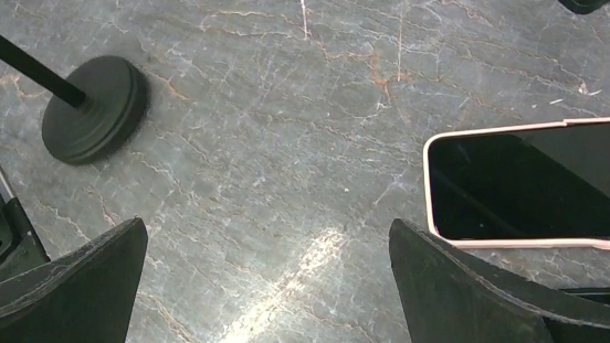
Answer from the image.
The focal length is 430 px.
Which image half, right or left, should the arm drop a lid in so it shares a side with the pink-cased phone near (553, 242)?
right
Hit the pink-cased phone near (553, 242) from its right side, as seen in the image: would it move toward the picture's middle?
yes
